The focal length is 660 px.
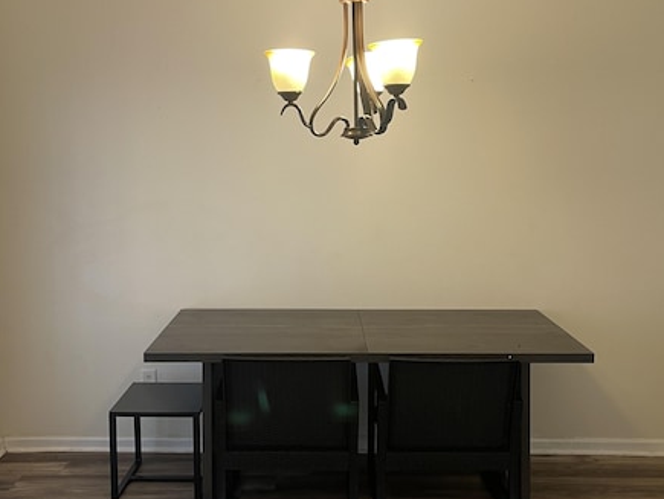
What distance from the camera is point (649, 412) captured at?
3.40 meters

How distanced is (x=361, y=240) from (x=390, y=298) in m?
0.33

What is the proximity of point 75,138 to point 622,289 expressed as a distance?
9.19 ft

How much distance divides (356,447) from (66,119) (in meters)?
2.06

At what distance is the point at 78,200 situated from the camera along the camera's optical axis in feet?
10.6

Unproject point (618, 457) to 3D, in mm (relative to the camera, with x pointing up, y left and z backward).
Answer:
(-1044, -1445, -3403)

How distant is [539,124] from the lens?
10.5 ft

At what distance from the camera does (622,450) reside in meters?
3.42

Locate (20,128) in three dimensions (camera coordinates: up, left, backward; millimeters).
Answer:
(593, 1529, -3183)

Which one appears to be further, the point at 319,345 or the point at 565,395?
the point at 565,395

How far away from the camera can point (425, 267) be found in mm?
3307

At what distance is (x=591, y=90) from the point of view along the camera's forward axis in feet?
10.5

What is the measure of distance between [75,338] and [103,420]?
17.7 inches

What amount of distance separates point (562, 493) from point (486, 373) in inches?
33.0

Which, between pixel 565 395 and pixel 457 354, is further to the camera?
pixel 565 395

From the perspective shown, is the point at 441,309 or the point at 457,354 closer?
the point at 457,354

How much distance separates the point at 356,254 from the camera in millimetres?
3298

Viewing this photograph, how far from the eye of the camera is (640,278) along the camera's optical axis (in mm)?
3308

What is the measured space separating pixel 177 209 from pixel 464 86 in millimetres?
1530

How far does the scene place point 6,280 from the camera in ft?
10.8

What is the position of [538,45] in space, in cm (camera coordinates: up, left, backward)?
(98, -99, -317)
